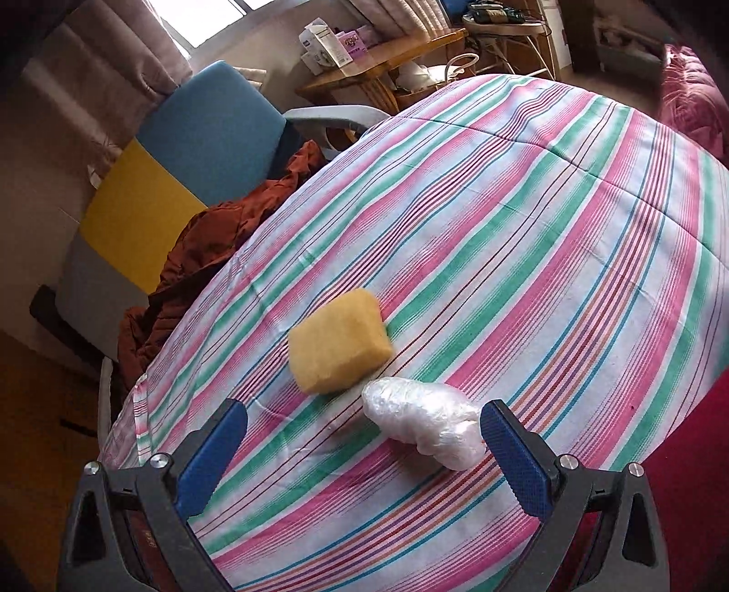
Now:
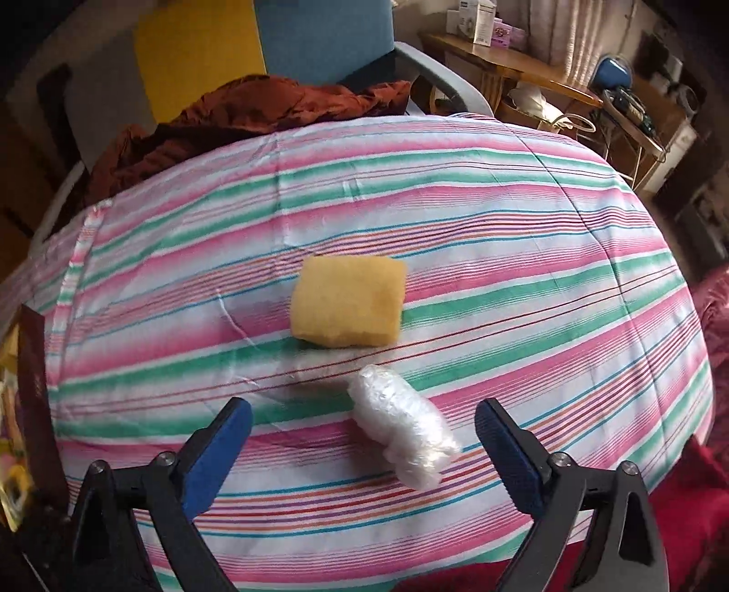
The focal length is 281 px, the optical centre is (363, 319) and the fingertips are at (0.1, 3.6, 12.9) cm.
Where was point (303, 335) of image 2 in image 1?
[312, 390]
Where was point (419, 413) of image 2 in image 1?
[420, 398]
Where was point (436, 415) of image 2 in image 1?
[441, 391]
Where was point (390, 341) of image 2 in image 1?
[387, 355]
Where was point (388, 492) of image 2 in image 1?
[452, 485]
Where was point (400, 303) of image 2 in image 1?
[371, 320]
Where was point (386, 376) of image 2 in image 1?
[381, 383]
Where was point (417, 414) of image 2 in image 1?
[418, 400]
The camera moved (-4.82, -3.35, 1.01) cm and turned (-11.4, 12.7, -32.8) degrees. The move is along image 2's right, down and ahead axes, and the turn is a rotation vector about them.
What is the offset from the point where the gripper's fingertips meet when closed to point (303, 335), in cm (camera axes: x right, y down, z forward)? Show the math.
Same point in image 1: (312, 390)
Lens distortion: small
With the camera's turn undone = (312, 390) rotated by (11.4, -12.7, 32.8) degrees = (232, 280)
Parallax in x = 232 - 303 = -71 px
Pixels from centre = 232 - 363 = -131 px
Depth = (focal length * move right - pixels from centre * move ahead) / parallax = (281 * (-4.82) - (-131) * 1.01) / (-71) = (-1354.42 - (-132.31)) / (-71) = -1222.11 / (-71) = 17.2 cm
Right of the camera = (x - centre x) * depth / focal length = (303 - 363) * 17.2 / 281 = -3.7 cm
Down from the camera = (y - centre y) * depth / focal length = (335 - 319) * 17.2 / 281 = 1.0 cm
From the fingertips = (right, down, depth) - fingertips = (-3.7, 1.0, 17.2) - (0.1, 3.6, 12.9) = (-3.8, -2.6, 4.3) cm
Is that point where the fingertips would close? no
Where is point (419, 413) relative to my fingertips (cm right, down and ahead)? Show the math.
Same point in image 1: (420, 398)
Lens distortion: small
With the camera's turn undone = (420, 398) rotated by (11.4, -12.7, 32.8) degrees = (325, 343)
Parallax in x = 325 - 419 = -94 px
Pixels from centre = 325 - 363 = -38 px
Depth = (focal length * move right - pixels from centre * move ahead) / parallax = (281 * (-4.82) - (-38) * 1.01) / (-94) = (-1354.42 - (-38.38)) / (-94) = -1316.04 / (-94) = 14.0 cm
Right of the camera: about 3.0 cm
Down from the camera: about 5.0 cm
From the fingertips = (right, down, depth) - fingertips = (3.0, 5.0, 14.0) - (0.1, 3.6, 12.9) = (2.9, 1.4, 1.1) cm
Is that point where the fingertips would close? maybe
